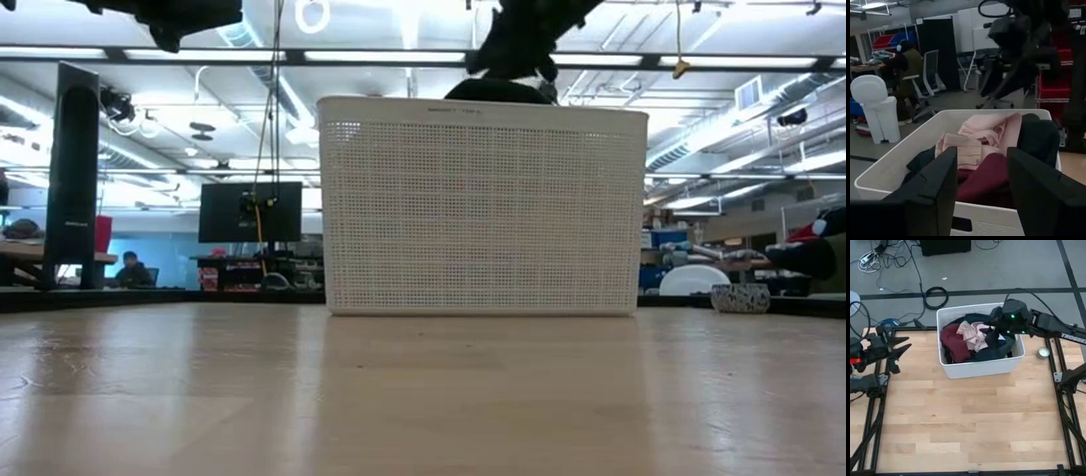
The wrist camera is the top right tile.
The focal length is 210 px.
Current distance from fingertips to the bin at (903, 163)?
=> Around 0.369 m, I'd say.
